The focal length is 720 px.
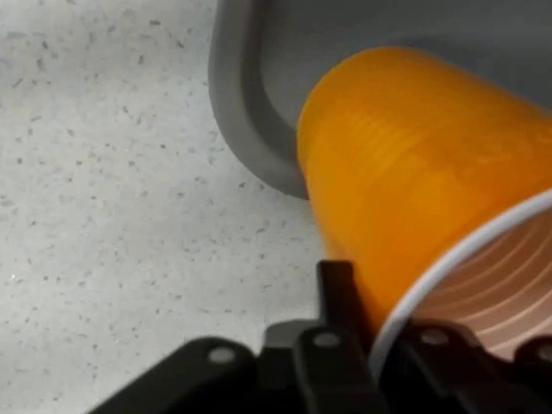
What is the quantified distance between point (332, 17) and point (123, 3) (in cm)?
7.3

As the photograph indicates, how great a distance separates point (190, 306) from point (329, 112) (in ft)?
0.45

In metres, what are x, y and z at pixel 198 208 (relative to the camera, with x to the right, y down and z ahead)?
(-0.032, 0.001, 0.292)

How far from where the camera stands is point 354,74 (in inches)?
9.09

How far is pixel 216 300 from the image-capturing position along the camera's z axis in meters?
0.32

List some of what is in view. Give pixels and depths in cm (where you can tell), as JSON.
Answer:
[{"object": "speckled white tabletop", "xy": [21, 130], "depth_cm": 25.5}, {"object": "orange plastic tumbler", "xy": [447, 151]}]

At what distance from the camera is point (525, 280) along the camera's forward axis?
20.7 centimetres

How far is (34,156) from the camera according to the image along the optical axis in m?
0.26

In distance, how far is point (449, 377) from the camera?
118 mm

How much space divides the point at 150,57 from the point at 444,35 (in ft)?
0.35

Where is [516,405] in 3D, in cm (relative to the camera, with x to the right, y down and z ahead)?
(3.3, 2.7, 10.2)

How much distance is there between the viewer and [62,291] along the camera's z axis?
300 mm

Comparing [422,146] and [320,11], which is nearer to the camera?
[422,146]

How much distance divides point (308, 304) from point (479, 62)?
0.425 feet

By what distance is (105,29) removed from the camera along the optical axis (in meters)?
0.24

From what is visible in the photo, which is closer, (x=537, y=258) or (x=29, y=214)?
(x=537, y=258)

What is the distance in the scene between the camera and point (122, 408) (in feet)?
0.34

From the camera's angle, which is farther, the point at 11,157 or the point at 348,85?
the point at 11,157
